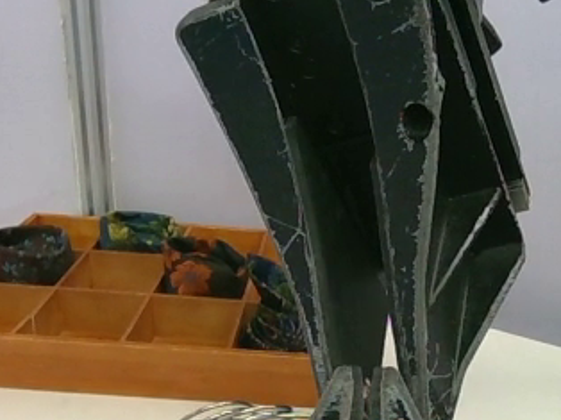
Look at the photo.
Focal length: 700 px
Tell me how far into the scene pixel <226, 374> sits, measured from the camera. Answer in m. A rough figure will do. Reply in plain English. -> Its depth is about 0.56 meters.
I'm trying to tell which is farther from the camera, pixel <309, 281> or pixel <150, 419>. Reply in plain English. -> It would be pixel <150, 419>.
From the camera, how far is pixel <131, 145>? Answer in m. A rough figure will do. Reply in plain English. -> 0.95 meters from the camera.
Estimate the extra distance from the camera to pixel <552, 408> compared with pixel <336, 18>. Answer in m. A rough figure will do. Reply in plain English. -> That's about 0.39 meters.
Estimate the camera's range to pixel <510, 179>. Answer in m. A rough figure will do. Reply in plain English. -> Pixel <510, 179> sits about 0.21 meters away.
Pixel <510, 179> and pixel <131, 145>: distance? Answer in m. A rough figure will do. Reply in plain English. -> Around 0.79 meters, point to point.
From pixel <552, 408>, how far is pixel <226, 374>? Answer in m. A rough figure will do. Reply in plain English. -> It comes to 0.28 meters.
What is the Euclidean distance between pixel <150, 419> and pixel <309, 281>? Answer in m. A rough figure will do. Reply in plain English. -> Around 0.41 meters.
